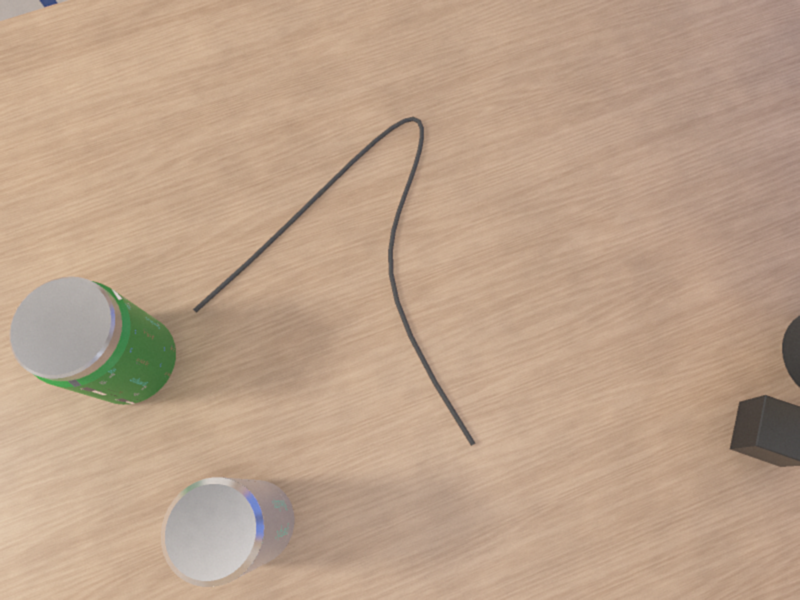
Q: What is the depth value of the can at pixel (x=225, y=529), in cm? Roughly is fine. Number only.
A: 39
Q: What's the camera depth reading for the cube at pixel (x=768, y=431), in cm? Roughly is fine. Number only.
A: 49
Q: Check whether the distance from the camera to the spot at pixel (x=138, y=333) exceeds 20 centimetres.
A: Yep
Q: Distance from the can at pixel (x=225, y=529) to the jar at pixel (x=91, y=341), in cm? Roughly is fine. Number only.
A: 16
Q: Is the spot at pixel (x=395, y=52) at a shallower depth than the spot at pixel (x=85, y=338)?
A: Nope
